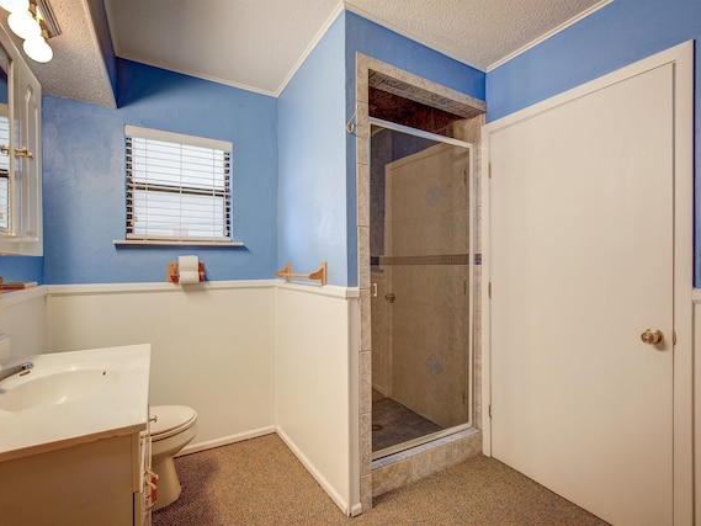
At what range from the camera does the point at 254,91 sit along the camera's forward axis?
2.54 meters

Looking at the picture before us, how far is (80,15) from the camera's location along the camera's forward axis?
139cm

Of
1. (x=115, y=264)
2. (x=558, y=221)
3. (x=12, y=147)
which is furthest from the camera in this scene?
(x=115, y=264)

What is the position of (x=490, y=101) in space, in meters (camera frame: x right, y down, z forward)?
(0.89, -1.02, 2.18)

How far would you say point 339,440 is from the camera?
5.82 ft

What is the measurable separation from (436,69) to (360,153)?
0.78 meters

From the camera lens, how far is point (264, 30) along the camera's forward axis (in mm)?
1889

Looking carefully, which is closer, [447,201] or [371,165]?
[371,165]

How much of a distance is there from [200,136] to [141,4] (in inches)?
29.9

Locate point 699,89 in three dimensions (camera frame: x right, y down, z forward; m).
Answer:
(1.36, -0.68, 1.31)

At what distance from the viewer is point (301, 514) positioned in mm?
1730

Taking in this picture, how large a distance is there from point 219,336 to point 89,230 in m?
0.98

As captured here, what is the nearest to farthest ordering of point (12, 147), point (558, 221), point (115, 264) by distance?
1. point (12, 147)
2. point (558, 221)
3. point (115, 264)

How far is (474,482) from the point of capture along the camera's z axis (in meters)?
1.93

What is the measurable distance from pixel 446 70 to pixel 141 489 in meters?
2.34

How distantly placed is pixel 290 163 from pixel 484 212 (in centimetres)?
131

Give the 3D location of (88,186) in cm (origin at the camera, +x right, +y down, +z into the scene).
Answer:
(-150, -44, 210)

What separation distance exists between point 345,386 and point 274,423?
118 centimetres

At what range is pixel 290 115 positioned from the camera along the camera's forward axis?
2386mm

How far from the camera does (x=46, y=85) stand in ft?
6.23

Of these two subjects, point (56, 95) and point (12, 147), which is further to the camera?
point (56, 95)

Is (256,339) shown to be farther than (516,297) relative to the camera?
Yes

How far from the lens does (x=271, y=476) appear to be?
2.05m
